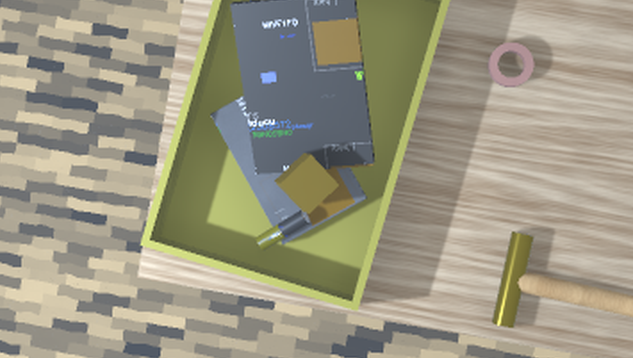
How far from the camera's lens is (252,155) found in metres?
1.46

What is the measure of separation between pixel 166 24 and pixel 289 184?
92.5 centimetres

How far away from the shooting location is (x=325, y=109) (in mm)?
1406

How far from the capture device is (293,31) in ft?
4.52

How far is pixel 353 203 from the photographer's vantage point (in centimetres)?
145.3

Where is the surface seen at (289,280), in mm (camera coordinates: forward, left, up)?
(1439, 31, -118)

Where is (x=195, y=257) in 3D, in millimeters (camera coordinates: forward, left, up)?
(1421, 139, -90)

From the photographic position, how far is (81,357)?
2.23 metres

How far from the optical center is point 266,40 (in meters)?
1.39

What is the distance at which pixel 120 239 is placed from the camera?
2231mm

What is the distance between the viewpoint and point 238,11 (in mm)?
1377

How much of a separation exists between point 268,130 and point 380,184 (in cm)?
15.7

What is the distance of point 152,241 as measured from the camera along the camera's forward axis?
1.42 metres

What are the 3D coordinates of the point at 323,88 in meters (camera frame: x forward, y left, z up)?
(1.397, -0.008, 0.103)
